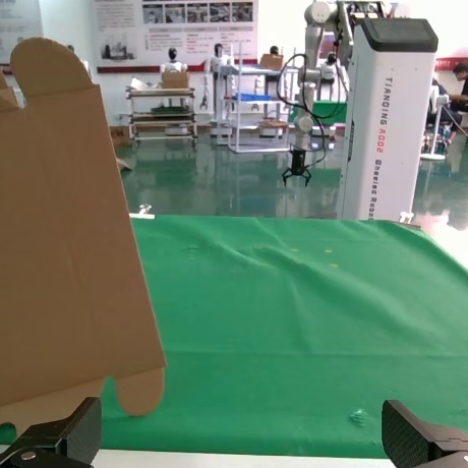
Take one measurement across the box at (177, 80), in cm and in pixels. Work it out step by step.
Real size ≈ 32.7 cm
Edge pixels: (162, 80), (189, 80)
Size in pixels = 189 - 162 = 27 px
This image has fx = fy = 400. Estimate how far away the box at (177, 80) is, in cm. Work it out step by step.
Distance from the camera = focal length * real size / size in pixels = 400 * 32.7 / 27 = 484.4 cm
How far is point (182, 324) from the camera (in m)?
0.493
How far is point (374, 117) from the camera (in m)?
1.712
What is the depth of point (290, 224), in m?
0.808
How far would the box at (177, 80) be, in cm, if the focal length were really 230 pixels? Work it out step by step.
Distance from the camera = focal length * real size / size in pixels = 230 * 32.7 / 27 = 278.6 cm
